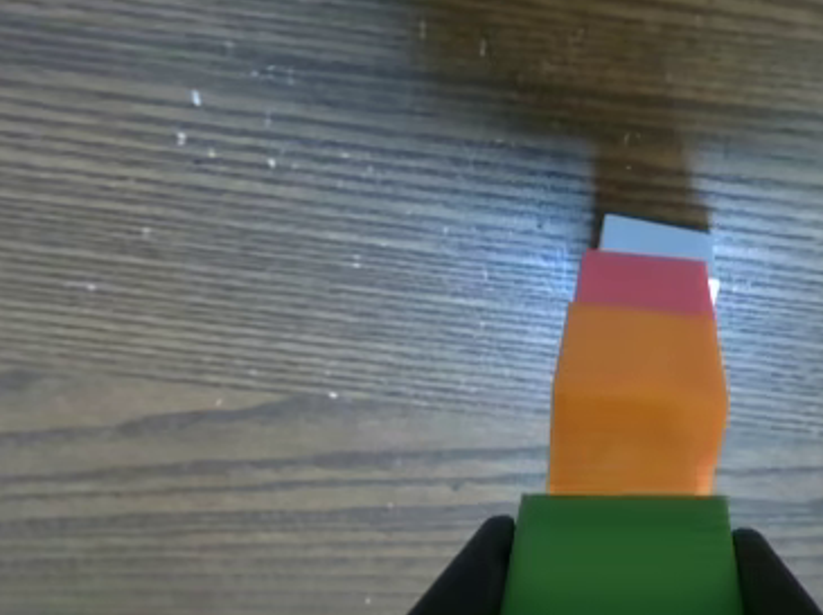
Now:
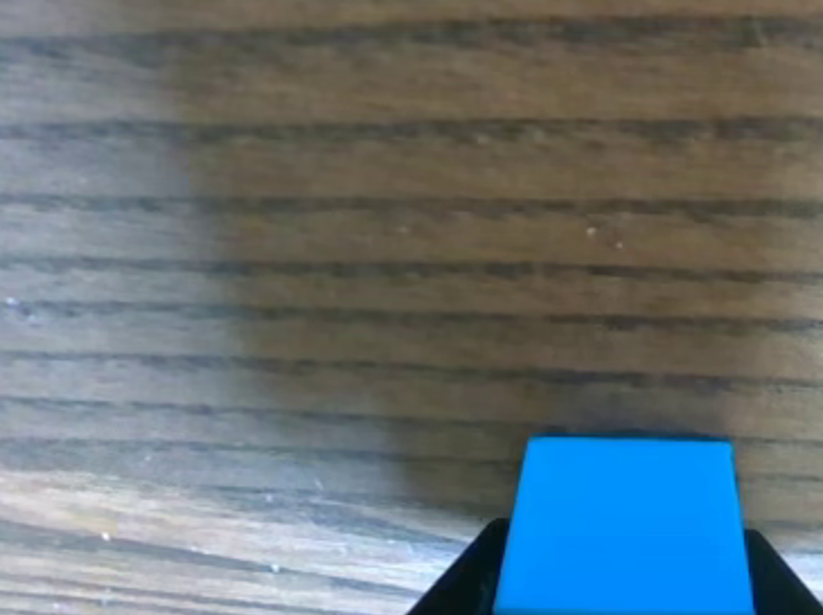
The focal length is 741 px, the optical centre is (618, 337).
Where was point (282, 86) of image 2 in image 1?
out of view
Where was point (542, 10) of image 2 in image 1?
out of view
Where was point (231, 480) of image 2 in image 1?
out of view
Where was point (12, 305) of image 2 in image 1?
out of view
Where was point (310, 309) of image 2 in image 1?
out of view
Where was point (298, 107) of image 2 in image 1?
out of view
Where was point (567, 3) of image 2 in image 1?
out of view
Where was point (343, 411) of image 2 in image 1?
out of view
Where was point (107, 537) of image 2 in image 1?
out of view
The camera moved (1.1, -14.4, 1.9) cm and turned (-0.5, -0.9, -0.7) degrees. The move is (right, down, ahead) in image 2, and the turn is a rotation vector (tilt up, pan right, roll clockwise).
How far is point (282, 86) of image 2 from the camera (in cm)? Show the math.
Same point in image 1: out of view, so can't triangulate
Depth by eye ≈ 7.5 cm
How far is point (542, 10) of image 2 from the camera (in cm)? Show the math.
Same point in image 1: out of view, so can't triangulate
Depth by eye ≈ 7.0 cm
